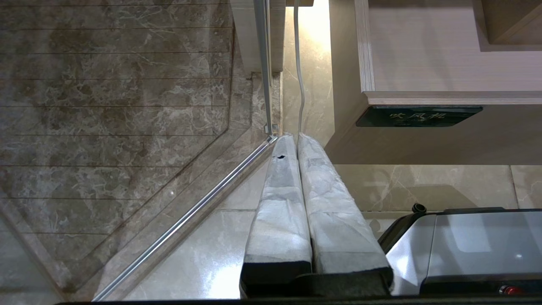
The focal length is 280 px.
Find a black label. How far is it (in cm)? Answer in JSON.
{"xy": [417, 115], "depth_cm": 25.3}
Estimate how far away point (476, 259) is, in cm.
39.5
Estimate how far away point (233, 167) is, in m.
0.63
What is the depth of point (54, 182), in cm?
62.9
